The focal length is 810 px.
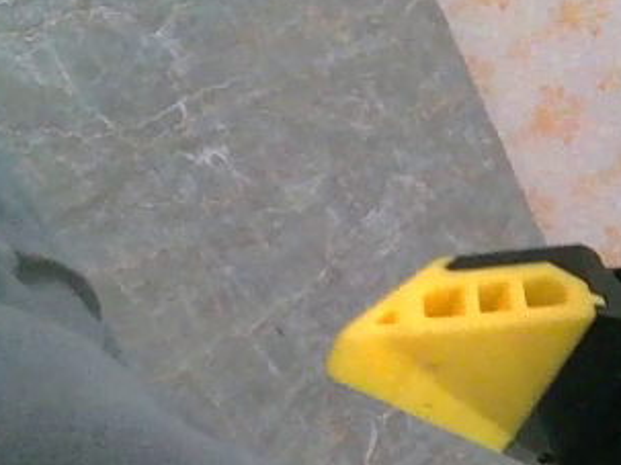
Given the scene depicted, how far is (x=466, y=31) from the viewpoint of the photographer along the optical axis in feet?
2.616

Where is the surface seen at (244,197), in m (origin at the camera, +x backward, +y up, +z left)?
(-0.450, 0.018, 0.036)

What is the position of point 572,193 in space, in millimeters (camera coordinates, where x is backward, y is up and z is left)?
(-742, 35, -241)

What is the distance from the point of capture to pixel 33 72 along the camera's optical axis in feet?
1.263

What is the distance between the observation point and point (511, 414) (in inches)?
8.15

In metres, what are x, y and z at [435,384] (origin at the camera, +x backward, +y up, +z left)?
(-0.199, -0.038, -0.031)

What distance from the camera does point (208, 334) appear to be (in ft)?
1.271

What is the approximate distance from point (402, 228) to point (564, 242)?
0.874 feet

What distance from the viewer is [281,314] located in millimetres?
430

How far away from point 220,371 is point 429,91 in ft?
1.176

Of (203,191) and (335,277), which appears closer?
(203,191)

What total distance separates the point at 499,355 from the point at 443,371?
0.014 meters

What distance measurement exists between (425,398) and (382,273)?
30.8 centimetres

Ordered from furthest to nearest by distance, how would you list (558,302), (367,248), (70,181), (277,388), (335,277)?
(367,248) > (335,277) > (277,388) > (70,181) > (558,302)

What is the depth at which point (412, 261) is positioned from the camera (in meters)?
0.539

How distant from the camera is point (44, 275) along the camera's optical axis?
0.979 ft

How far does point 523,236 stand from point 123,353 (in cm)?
41.8

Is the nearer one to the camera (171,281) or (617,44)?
(171,281)

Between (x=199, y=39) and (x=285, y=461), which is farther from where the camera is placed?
(x=199, y=39)

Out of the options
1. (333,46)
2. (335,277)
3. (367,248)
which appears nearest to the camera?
(335,277)

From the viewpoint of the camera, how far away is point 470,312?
191 millimetres

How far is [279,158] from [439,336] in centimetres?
30.9

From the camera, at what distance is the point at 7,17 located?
0.388m
